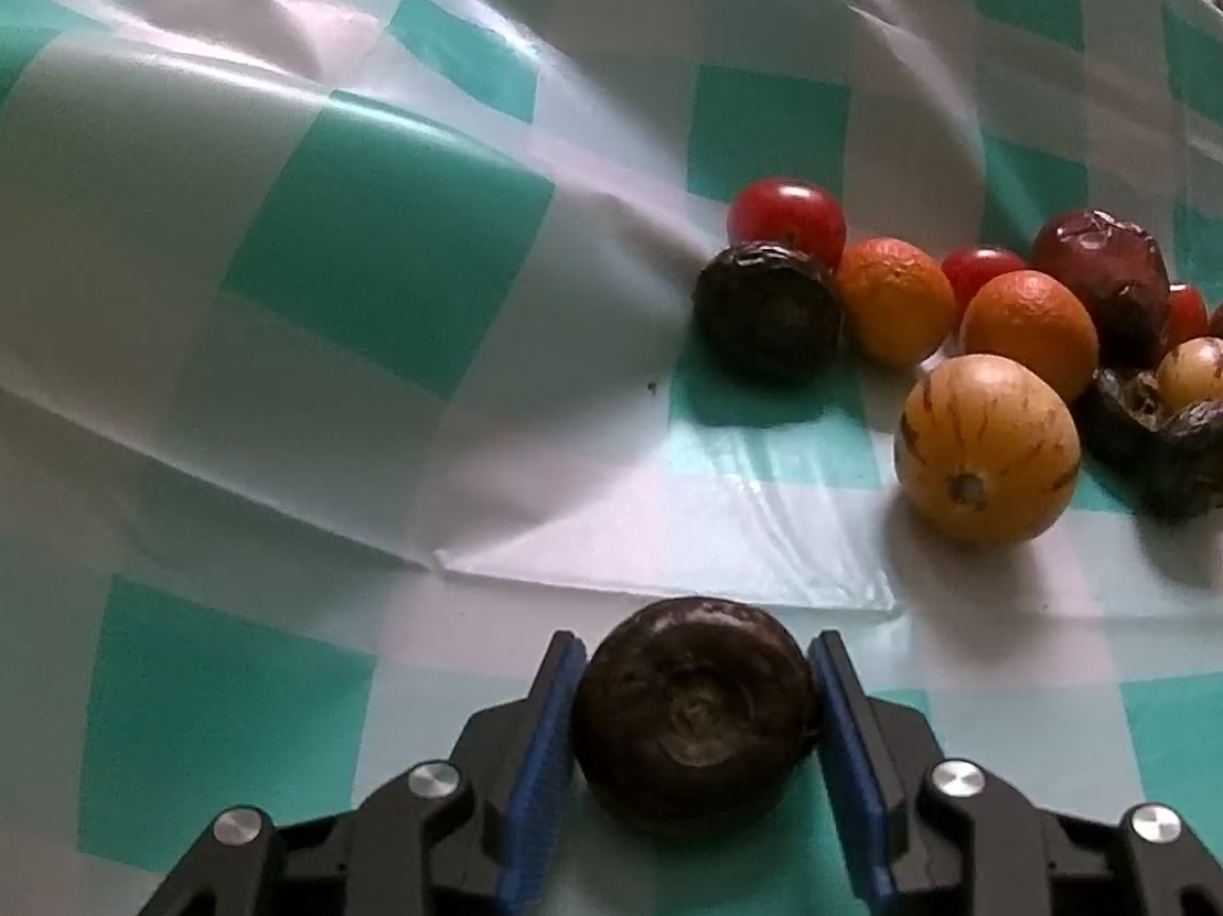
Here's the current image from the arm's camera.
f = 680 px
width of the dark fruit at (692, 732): 40 mm
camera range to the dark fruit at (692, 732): 99 mm
